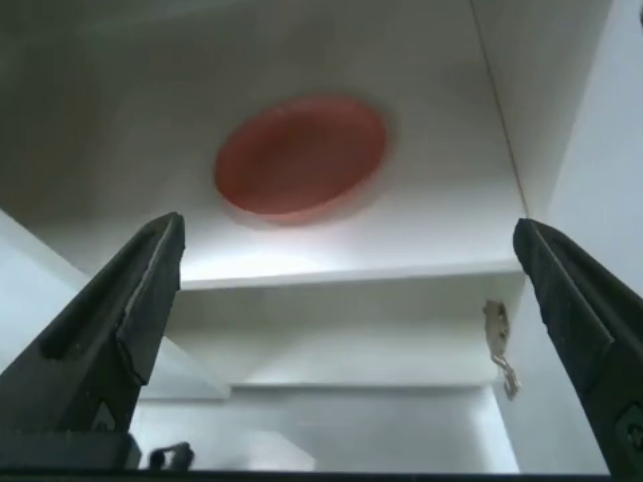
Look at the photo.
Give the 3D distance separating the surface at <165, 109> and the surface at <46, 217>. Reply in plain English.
The direct distance between the surface at <165, 109> and the surface at <46, 217> works out to 7.6 inches.
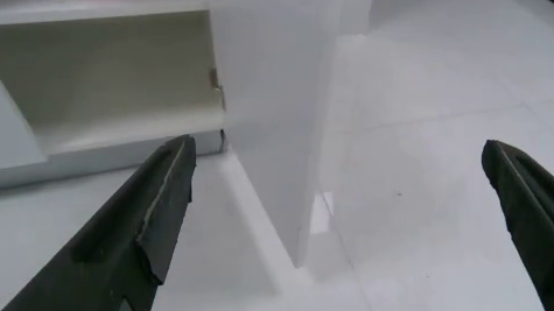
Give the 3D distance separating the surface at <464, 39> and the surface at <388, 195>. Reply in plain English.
The direct distance between the surface at <464, 39> and the surface at <388, 195> works out to 32.2 inches.
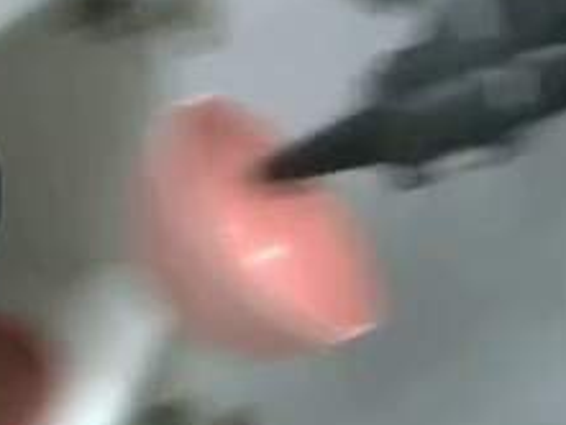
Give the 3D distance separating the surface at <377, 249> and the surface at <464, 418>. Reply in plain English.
The direct distance between the surface at <377, 249> and the surface at <464, 418> works out to 8.2 inches.
